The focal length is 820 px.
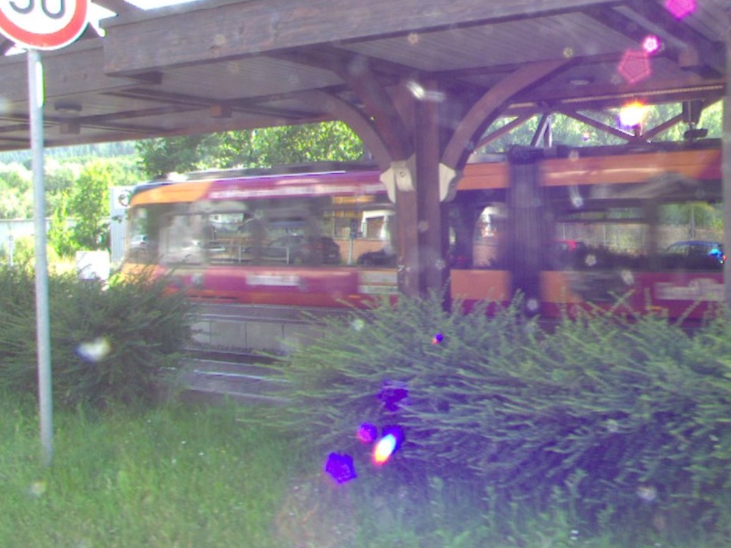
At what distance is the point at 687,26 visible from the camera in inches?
195

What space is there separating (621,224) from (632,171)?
936 mm

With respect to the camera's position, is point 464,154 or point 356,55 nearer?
point 356,55

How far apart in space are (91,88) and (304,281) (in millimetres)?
12002

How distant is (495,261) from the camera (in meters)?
16.2

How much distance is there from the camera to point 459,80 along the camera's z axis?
7.43m

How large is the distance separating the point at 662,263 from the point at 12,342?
10364 mm

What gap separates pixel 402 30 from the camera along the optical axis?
5.09 metres

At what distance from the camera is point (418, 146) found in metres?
7.25

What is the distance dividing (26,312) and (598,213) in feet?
40.4

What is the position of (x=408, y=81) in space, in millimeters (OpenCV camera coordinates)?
(389, -1640, 7233)

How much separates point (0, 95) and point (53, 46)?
3.67 meters

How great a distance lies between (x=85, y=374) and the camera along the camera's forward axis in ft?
21.1

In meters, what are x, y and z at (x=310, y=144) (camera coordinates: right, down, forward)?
(-2.21, -5.28, 35.34)

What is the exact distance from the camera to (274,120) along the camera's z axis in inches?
403

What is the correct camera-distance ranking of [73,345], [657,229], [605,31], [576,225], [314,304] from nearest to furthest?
[605,31], [73,345], [657,229], [576,225], [314,304]

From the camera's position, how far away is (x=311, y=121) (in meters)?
9.89

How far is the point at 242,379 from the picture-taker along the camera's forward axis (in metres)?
10.5

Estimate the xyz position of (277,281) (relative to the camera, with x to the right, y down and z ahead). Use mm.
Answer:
(-1967, 151, 19851)

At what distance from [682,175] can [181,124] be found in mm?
8211

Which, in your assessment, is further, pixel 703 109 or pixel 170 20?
pixel 703 109

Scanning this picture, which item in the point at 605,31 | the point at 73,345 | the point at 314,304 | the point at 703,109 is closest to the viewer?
the point at 605,31

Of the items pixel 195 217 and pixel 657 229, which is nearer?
pixel 657 229
